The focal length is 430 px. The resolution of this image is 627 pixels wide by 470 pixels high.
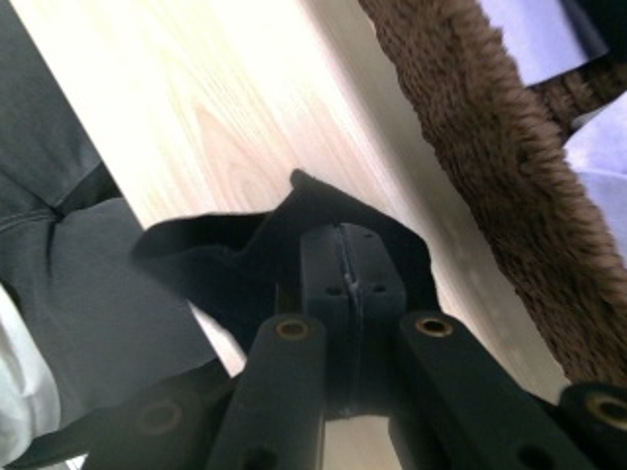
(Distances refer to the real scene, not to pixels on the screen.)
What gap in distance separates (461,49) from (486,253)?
0.456ft

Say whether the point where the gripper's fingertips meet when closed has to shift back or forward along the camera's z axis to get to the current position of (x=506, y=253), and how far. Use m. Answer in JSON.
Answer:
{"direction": "forward", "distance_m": 0.092}

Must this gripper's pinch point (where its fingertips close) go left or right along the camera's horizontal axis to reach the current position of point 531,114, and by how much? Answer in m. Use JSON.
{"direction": "right", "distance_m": 0.053}

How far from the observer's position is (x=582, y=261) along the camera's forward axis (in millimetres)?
125

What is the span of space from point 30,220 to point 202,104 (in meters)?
0.255

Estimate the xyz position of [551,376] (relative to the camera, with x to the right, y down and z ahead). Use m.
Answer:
(0.133, 0.080, 0.241)

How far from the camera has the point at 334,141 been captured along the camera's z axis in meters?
0.244

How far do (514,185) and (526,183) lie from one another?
10 mm

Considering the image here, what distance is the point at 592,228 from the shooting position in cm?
11.5

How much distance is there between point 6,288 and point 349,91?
34.4 cm

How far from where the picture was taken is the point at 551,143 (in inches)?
4.48

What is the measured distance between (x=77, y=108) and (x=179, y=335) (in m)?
0.206

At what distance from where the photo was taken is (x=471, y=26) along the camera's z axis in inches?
4.58

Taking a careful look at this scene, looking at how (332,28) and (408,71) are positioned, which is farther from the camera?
(332,28)

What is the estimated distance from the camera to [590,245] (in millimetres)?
116

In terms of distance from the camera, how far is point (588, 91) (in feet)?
0.711

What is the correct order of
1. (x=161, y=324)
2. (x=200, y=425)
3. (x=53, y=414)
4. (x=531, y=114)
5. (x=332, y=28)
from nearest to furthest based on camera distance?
(x=200, y=425) < (x=531, y=114) < (x=332, y=28) < (x=161, y=324) < (x=53, y=414)

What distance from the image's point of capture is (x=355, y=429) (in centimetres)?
26.4

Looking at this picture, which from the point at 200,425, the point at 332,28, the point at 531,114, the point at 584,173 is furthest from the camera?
the point at 332,28

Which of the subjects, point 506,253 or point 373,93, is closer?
point 506,253

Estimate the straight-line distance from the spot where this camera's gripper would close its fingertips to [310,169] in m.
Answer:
0.143

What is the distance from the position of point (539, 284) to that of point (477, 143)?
6.8 cm

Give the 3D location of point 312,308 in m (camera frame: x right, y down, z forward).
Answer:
(0.000, 0.014, 0.081)

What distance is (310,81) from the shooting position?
0.242 metres

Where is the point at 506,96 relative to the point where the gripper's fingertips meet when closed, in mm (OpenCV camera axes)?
(47, -44, 4)

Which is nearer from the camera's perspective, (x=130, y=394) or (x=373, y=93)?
(x=373, y=93)

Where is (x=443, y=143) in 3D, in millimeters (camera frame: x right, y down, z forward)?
(62, -43, 205)
